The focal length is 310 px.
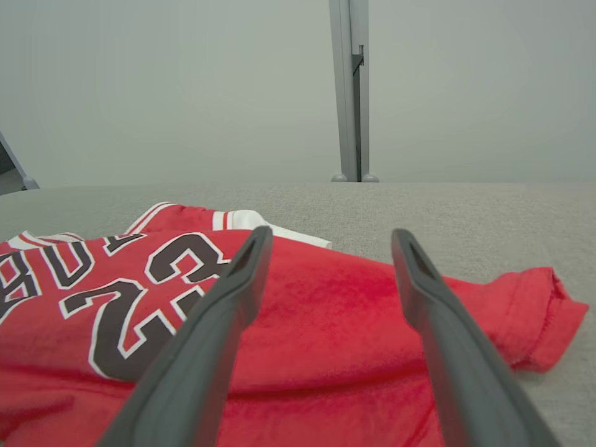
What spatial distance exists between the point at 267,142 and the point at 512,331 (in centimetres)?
63.4

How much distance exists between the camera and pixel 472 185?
34.4 centimetres

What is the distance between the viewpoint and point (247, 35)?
600 millimetres

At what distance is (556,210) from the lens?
271 mm

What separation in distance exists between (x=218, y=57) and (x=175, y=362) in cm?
70.0

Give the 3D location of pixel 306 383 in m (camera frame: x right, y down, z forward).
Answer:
(0.005, 0.085, 0.162)

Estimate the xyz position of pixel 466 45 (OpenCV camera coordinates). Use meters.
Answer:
(0.298, -0.317, 0.497)

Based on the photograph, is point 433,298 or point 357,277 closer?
point 433,298

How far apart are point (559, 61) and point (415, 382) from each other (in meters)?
0.618

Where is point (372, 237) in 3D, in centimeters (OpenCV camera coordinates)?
(6.8, 1.2, 26.9)

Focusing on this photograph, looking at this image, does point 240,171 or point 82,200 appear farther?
point 240,171

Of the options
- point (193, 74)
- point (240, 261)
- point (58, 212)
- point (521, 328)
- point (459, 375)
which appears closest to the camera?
point (459, 375)

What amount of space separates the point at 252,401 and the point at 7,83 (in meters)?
1.092

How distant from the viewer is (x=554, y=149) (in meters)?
0.533

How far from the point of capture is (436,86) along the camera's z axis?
1.791 ft

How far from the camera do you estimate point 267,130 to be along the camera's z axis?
69.0 cm

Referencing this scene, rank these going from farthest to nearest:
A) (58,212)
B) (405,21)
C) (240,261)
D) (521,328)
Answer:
(405,21), (58,212), (521,328), (240,261)

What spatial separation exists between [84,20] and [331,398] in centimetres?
88.4

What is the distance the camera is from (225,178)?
2.597ft

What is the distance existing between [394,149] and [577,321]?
528 mm

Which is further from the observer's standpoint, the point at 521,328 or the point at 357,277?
the point at 357,277

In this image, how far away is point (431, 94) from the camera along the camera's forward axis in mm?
555

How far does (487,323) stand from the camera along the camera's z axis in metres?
0.160
